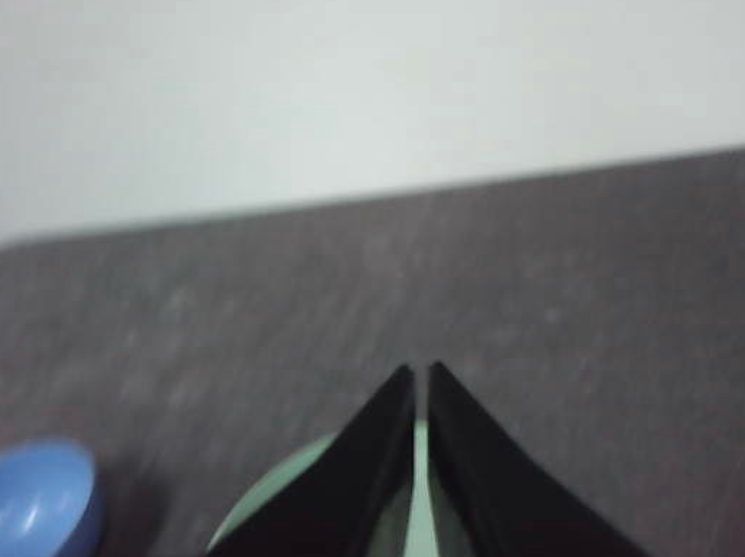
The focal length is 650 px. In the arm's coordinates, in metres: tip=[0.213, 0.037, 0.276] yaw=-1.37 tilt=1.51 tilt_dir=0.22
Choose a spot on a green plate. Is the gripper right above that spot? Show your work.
Green plate: pixel (421, 554)
Spot straight below the gripper: below the image
Offset right in the image ~ -0.066 m
Offset up in the image ~ 0.166 m
Image right, in the arm's axes = (cos(yaw), sin(yaw)) = (cos(-1.37), sin(-1.37)) = (0.199, -0.980)
Image up, in the arm's axes = (-sin(yaw), cos(yaw)) = (0.980, 0.199)
Move = offset right * image right + offset up * image up = -0.066 * (0.199, -0.980) + 0.166 * (0.980, 0.199) = (0.150, 0.098) m
Target = tip + move = (0.213, 0.037) + (0.150, 0.098) = (0.363, 0.135) m
Length of the move = sqrt(0.150**2 + 0.098**2) = 0.179 m
Lined up (within 0.02 m)? 0.179 >= 0.02, so no
